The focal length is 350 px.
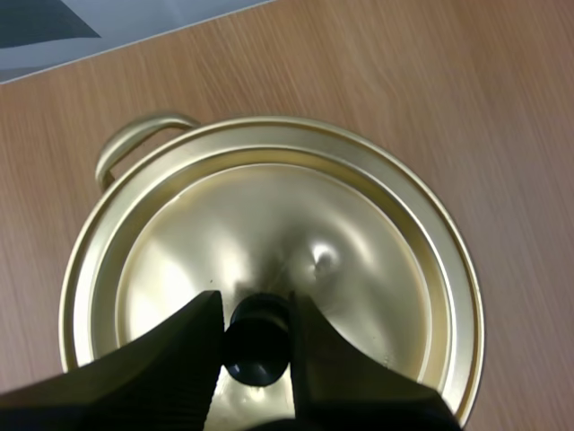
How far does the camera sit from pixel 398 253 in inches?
5.95

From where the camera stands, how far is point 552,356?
0.218 meters

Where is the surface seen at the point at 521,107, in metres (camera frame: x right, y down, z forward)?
(0.151, -0.071, 0.228)

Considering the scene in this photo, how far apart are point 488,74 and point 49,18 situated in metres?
0.337

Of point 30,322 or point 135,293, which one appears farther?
point 30,322

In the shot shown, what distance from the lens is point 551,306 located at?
22.0 centimetres

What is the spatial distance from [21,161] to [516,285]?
0.342 metres

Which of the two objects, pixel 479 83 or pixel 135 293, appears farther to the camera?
pixel 479 83

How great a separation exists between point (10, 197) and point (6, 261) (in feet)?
0.146

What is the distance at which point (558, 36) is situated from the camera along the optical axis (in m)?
0.230

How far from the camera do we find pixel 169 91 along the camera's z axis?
0.239 meters

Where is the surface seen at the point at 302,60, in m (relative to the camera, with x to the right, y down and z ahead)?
(0.006, -0.105, 0.236)

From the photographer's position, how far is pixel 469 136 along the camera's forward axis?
229mm

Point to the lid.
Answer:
(304, 215)

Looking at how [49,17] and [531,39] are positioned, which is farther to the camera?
[49,17]

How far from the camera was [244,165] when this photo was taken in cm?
15.5

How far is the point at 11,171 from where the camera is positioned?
0.785 feet

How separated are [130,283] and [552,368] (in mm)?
253
